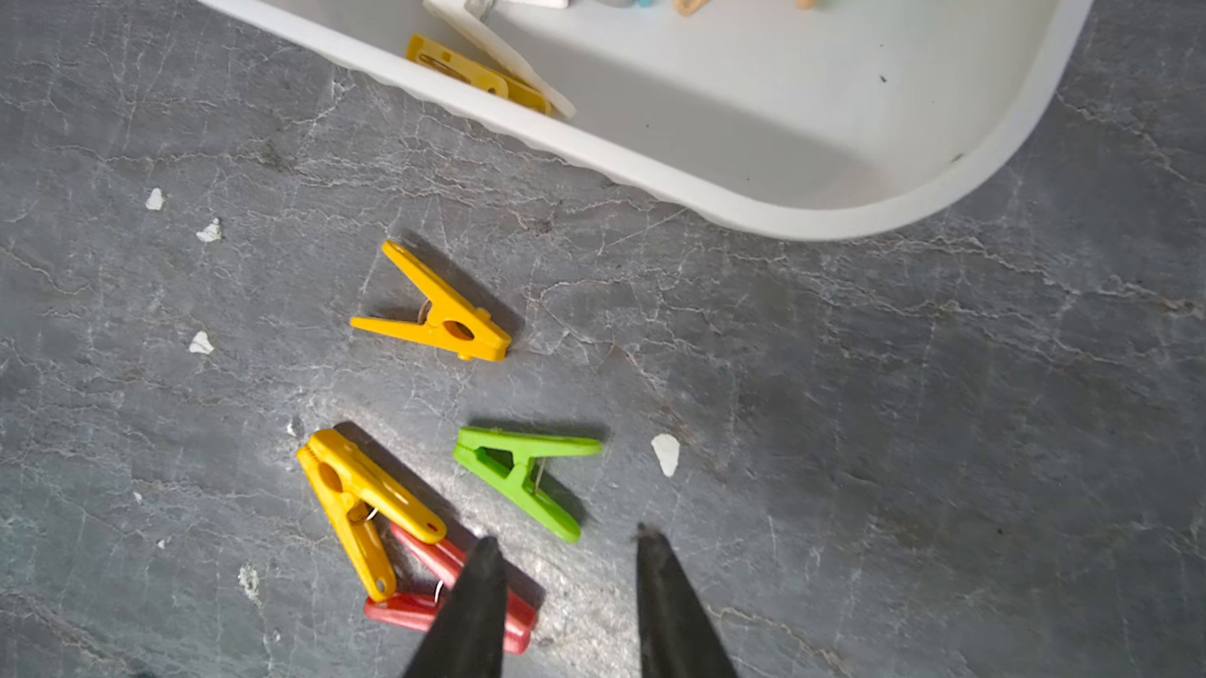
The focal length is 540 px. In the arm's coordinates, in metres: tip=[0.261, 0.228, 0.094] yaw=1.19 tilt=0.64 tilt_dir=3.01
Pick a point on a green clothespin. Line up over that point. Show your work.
Green clothespin: pixel (522, 477)
Where the gripper would land: (608, 472)
Offset right in the image ≈ -0.027 m
Offset up in the image ≈ -0.001 m
Image right, in the arm's axes = (cos(yaw), sin(yaw)) = (cos(1.19), sin(1.19)) = (0.372, 0.928)
Image up, in the arm's axes = (-sin(yaw), cos(yaw)) = (-0.928, 0.372)
Move = offset right × image right + offset up × image up = -0.027 × (0.372, 0.928) + (-0.001) × (-0.928, 0.372) = (-0.009, -0.025) m
Target = tip + move = (0.261, 0.228) + (-0.009, -0.025) = (0.252, 0.203) m
Length of the move = √((-0.009)² + (-0.025)²) = 0.027 m
Lined up before moving (within 0.02 m)? 0.027 ≥ 0.02, so no
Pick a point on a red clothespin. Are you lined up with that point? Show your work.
Red clothespin: pixel (399, 611)
Where the gripper would land: (608, 472)
Offset right in the image ≈ -0.067 m
Offset up in the image ≈ -0.042 m
Image right, in the arm's axes = (cos(yaw), sin(yaw)) = (cos(1.19), sin(1.19)) = (0.372, 0.928)
Image up, in the arm's axes = (-sin(yaw), cos(yaw)) = (-0.928, 0.372)
Move = offset right × image right + offset up × image up = -0.067 × (0.372, 0.928) + (-0.042) × (-0.928, 0.372) = (0.014, -0.078) m
Target = tip + move = (0.261, 0.228) + (0.014, -0.078) = (0.275, 0.150) m
Length of the move = √(0.014² + (-0.078)²) = 0.079 m
Lined up (within 0.02 m)? 0.079 ≥ 0.02, so no
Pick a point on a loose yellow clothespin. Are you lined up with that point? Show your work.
Loose yellow clothespin: pixel (356, 504)
Where the gripper would land: (608, 472)
Offset right in the image ≈ -0.084 m
Offset up in the image ≈ -0.011 m
Image right, in the arm's axes = (cos(yaw), sin(yaw)) = (cos(1.19), sin(1.19)) = (0.372, 0.928)
Image up, in the arm's axes = (-sin(yaw), cos(yaw)) = (-0.928, 0.372)
Move = offset right × image right + offset up × image up = -0.084 × (0.372, 0.928) + (-0.011) × (-0.928, 0.372) = (-0.021, -0.082) m
Target = tip + move = (0.261, 0.228) + (-0.021, -0.082) = (0.240, 0.146) m
Length of the move = √((-0.021)² + (-0.082)²) = 0.085 m
Lined up (within 0.02 m)? 0.085 ≥ 0.02, so no
